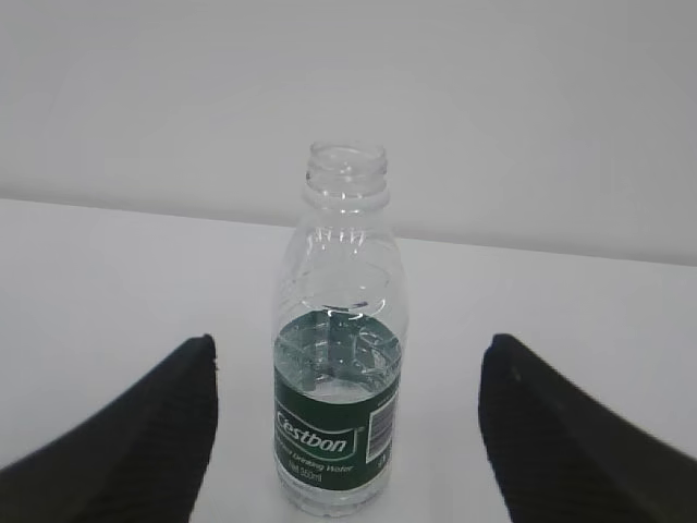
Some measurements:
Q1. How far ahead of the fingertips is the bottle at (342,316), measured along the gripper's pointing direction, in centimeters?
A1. 7.5

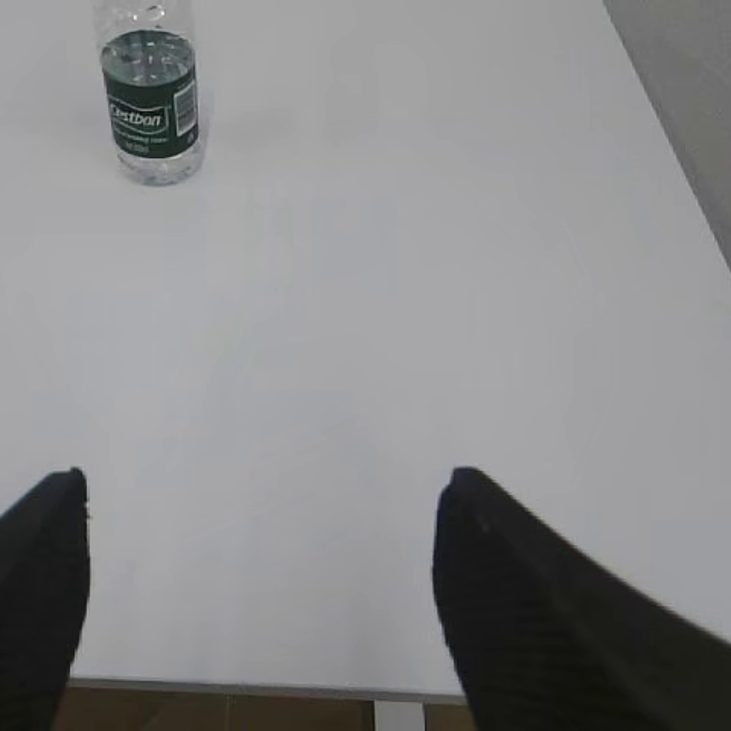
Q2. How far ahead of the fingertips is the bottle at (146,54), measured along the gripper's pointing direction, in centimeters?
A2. 36.2

